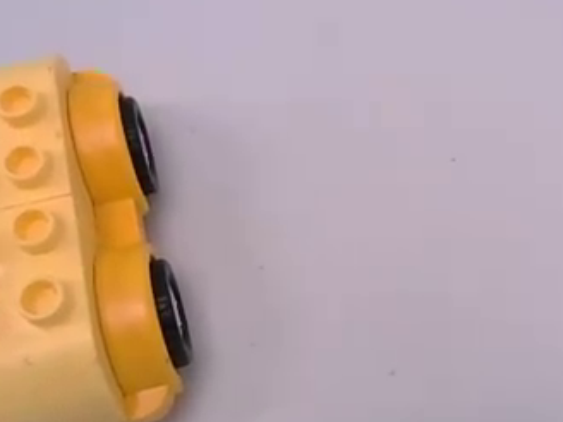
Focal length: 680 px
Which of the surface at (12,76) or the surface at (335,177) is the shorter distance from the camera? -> the surface at (12,76)
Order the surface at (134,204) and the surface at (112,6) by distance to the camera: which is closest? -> the surface at (134,204)
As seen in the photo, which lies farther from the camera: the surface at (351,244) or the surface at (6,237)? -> the surface at (351,244)
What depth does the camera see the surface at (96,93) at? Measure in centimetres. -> approximately 17.1 cm
